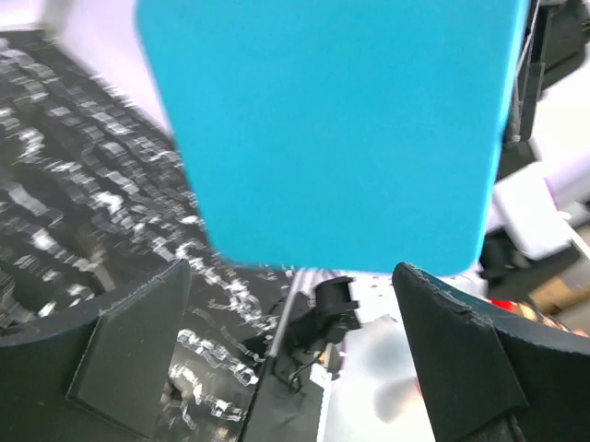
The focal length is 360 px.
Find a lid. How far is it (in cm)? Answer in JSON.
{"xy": [341, 129], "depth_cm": 19.1}
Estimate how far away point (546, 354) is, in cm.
6.1
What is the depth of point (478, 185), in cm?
19.2
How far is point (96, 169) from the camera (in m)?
0.59
